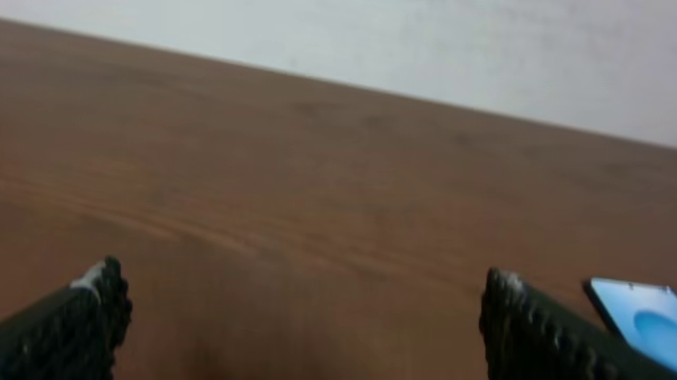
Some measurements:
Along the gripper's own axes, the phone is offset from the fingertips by 0.253 m to the right, 0.182 m down and 0.162 m forward.
